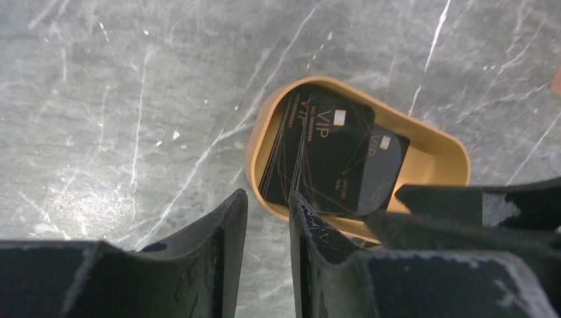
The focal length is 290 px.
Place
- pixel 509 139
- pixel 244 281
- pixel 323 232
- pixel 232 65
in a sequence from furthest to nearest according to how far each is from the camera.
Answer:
pixel 509 139 → pixel 244 281 → pixel 232 65 → pixel 323 232

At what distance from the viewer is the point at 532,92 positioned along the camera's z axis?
308 mm

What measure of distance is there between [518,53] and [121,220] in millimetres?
406

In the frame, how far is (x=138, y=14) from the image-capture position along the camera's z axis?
0.19 m

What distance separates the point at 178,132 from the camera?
210 millimetres

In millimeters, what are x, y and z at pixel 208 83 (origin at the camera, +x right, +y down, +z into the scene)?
(-52, -57, 210)

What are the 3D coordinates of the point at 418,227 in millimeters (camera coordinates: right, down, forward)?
(71, 34, 145)

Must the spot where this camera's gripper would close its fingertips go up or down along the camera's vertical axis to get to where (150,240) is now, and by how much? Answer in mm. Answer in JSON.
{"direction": "down", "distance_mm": 44}

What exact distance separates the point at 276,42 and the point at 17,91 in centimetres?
17.4

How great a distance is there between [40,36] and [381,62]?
0.816 ft

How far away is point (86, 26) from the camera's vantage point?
182mm

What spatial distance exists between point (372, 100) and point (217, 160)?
0.12 meters

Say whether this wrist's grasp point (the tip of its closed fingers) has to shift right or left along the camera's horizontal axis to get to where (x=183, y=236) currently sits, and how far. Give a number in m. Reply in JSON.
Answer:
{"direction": "left", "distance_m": 0.022}

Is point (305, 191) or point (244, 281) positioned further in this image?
point (244, 281)

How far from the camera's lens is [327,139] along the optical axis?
214 millimetres

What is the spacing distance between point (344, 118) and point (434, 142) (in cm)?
9.8

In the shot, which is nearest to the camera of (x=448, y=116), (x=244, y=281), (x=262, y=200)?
(x=262, y=200)

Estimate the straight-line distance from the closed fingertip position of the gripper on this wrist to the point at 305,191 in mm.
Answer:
73

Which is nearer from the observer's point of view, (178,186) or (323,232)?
(323,232)

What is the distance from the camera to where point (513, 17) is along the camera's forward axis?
28.3 cm

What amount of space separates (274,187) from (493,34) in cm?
26.8

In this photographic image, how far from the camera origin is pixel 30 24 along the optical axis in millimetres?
174

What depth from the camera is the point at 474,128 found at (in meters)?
0.29

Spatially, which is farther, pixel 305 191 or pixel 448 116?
pixel 448 116

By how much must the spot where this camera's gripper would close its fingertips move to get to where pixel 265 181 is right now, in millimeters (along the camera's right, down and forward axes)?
(-4, -2, 61)

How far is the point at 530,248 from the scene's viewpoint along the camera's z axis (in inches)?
4.46

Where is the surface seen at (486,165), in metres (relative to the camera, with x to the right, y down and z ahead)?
(0.226, 0.006, 0.308)
